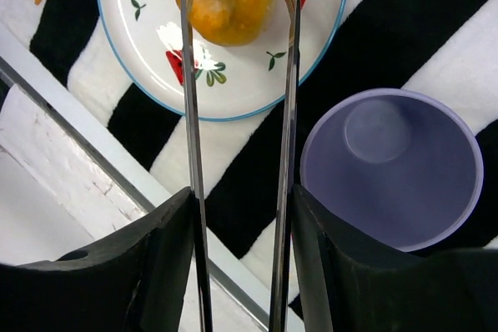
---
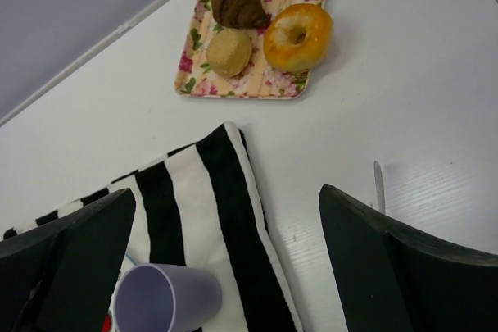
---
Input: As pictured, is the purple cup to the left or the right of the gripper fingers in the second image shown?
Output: left
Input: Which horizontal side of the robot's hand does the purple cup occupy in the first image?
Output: right
